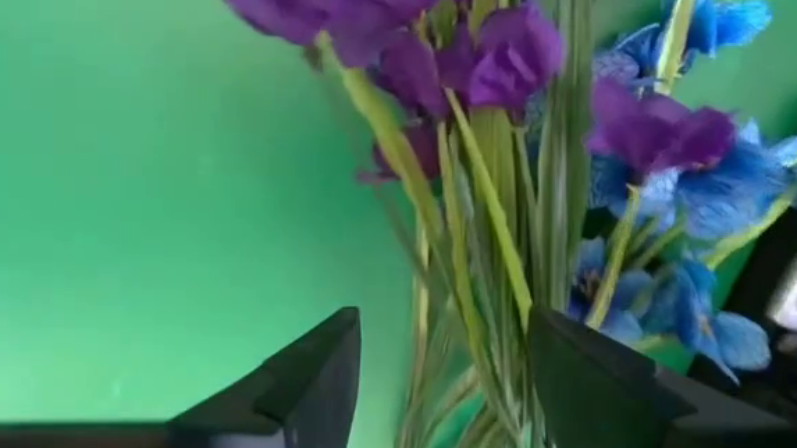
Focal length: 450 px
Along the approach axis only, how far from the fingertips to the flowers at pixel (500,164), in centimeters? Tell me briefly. The gripper's remaining advance to be level with the flowers at pixel (500,164) is 2.6 cm.
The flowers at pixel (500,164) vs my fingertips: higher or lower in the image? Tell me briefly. The flowers at pixel (500,164) is higher in the image.
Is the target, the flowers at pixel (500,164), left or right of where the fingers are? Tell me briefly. In this image, the flowers at pixel (500,164) sits on the gripper's right.
